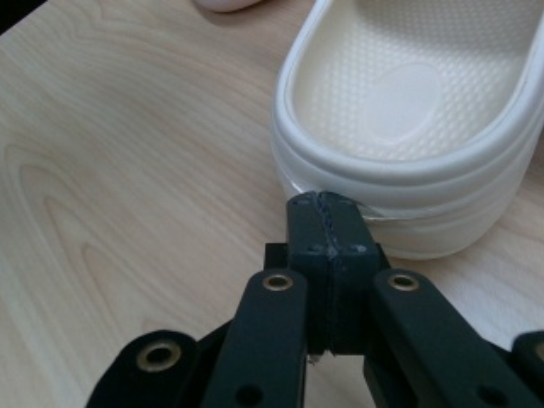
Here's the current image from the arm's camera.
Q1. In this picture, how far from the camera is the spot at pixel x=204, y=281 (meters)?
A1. around 0.165 m

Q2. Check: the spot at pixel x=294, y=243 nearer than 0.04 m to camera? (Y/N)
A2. N

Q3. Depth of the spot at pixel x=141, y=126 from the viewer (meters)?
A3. around 0.226 m

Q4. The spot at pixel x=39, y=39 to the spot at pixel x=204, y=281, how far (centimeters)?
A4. around 28.0 cm

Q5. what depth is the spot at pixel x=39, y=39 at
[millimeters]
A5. around 315 mm

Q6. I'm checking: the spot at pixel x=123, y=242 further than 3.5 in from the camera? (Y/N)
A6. Y

